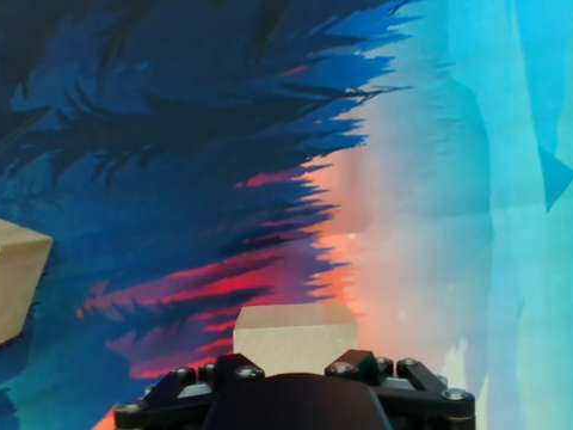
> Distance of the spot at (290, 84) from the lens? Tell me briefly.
Depth: 31.0 cm.
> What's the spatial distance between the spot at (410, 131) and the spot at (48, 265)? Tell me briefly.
approx 22.1 cm
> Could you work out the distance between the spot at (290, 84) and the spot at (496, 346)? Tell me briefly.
Somewhere around 19.5 cm.
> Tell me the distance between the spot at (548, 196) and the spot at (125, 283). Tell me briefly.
Estimated: 25.1 cm.
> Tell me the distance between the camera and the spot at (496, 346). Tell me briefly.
It's about 31.6 cm away.
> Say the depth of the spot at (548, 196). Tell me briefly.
About 31.4 cm from the camera.
